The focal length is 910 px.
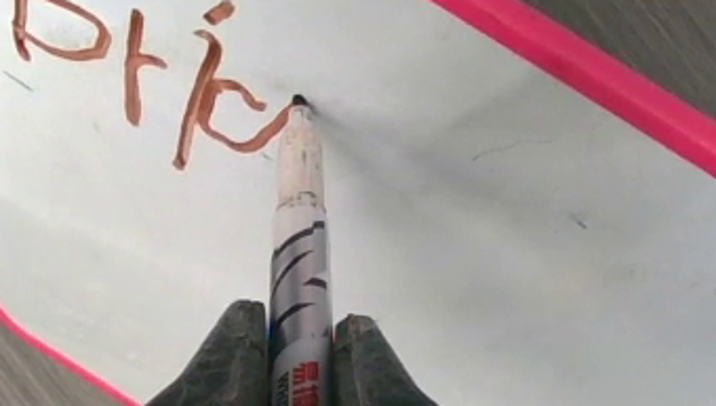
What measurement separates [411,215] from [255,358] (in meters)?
0.08

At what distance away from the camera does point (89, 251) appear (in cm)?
27.8

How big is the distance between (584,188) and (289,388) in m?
0.07

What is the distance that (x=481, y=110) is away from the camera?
0.16m

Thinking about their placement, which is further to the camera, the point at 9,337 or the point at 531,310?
the point at 9,337

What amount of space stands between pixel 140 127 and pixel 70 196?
0.181 feet

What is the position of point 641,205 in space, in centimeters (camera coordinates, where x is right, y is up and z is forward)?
(4.9, 0.0, 15.8)

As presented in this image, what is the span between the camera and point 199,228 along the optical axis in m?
0.24

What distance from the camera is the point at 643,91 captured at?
0.14m

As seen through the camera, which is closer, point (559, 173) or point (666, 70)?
point (559, 173)

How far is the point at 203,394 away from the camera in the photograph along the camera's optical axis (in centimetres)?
10.4

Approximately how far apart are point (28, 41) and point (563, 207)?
4.95 inches

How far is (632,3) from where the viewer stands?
366 millimetres

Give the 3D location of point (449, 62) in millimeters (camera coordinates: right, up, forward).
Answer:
(15, 24, 154)

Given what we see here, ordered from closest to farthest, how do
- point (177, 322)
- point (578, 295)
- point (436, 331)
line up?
point (578, 295) → point (436, 331) → point (177, 322)

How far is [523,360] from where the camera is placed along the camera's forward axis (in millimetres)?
214

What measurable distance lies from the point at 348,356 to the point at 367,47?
0.205 feet

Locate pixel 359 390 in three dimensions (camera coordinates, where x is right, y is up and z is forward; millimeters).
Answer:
(0, -22, 106)

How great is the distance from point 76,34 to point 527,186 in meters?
0.10

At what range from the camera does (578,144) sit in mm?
155

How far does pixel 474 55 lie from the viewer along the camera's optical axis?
0.493ft

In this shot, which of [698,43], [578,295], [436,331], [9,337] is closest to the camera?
[578,295]

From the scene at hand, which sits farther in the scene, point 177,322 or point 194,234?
point 177,322
